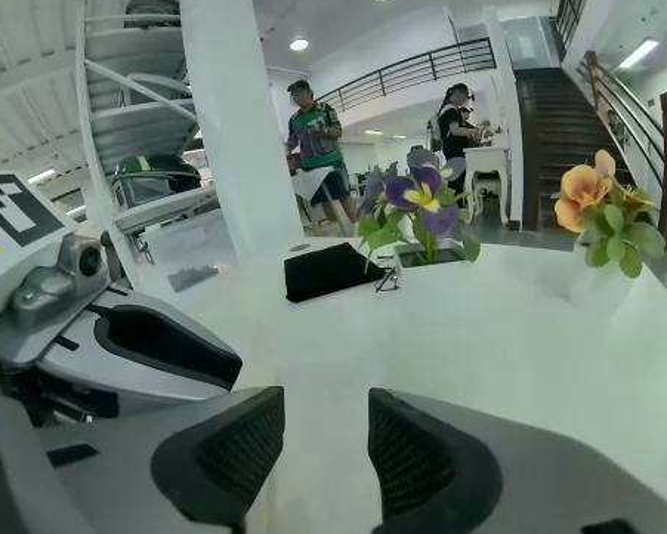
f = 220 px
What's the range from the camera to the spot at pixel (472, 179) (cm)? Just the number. 203.0
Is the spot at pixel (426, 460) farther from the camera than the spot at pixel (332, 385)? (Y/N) N
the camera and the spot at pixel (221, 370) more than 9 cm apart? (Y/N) Y
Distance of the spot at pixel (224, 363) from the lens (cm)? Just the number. 12.8
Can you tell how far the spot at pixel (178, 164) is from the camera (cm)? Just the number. 85.0
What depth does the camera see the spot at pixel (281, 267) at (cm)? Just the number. 47.0
